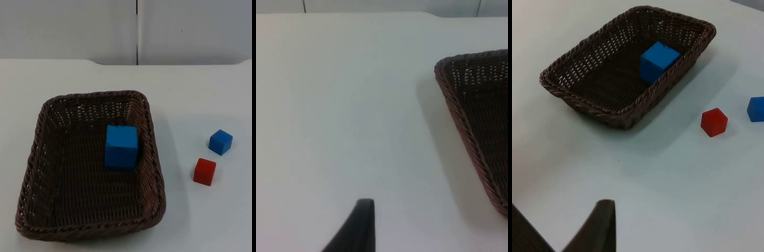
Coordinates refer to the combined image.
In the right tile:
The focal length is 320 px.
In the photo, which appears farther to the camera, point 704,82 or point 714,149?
point 704,82

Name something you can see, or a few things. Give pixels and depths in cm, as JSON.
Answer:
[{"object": "large block", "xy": [659, 61], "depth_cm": 53.9}, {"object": "red block", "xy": [714, 121], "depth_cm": 49.0}, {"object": "small blue block", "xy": [760, 108], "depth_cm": 50.5}, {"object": "basket", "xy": [591, 79], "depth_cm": 59.8}]

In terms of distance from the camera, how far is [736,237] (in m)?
0.394

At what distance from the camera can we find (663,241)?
15.48 inches

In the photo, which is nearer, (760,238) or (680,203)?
(760,238)

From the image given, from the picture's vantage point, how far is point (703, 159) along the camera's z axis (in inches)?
18.76

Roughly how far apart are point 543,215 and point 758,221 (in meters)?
0.278

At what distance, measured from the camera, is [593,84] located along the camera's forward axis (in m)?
0.588

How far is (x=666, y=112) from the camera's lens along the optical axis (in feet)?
1.792

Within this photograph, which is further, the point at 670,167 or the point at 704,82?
the point at 704,82

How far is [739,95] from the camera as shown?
1.863ft

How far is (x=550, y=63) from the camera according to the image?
65.7cm

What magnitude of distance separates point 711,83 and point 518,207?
38.6 centimetres

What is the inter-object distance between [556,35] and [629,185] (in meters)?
0.436

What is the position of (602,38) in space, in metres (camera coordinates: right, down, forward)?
(-0.067, -0.165, 0.608)

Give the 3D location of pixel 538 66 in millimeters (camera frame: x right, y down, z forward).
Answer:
(-203, -121, 653)

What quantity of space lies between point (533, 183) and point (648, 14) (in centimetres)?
40.6

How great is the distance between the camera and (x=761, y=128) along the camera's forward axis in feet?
1.683
